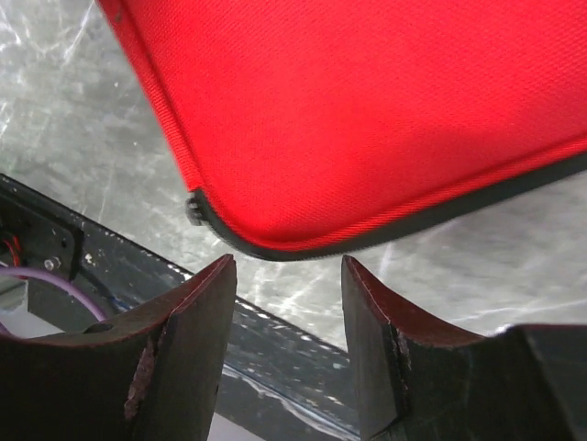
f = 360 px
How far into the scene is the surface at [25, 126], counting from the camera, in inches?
approx. 11.9 in

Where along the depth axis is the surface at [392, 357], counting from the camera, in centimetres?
approx. 6.5 cm

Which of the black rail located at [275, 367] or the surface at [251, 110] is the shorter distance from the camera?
the surface at [251, 110]

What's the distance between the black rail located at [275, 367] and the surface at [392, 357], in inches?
approx. 9.9 in

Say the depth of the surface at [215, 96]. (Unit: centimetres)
approx. 14.9 cm

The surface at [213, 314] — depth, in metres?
approx. 0.111 m

